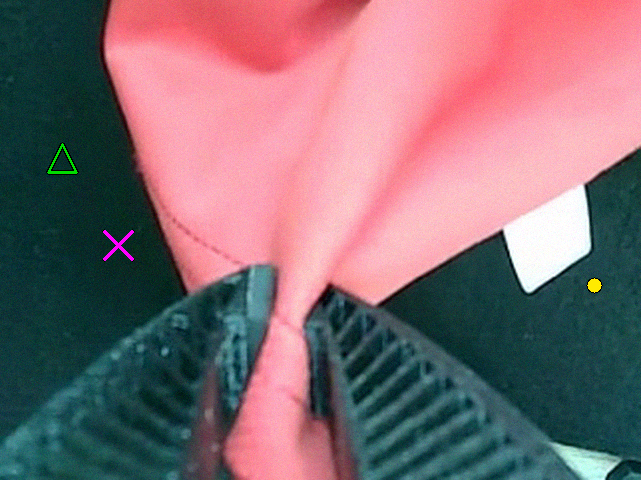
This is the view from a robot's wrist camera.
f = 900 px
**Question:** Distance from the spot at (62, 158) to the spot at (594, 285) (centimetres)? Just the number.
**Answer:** 15.2

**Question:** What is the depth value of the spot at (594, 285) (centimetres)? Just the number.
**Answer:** 25.5

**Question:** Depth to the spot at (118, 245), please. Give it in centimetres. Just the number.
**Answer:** 25.5

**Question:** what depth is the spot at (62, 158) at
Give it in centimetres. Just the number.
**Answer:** 24.9

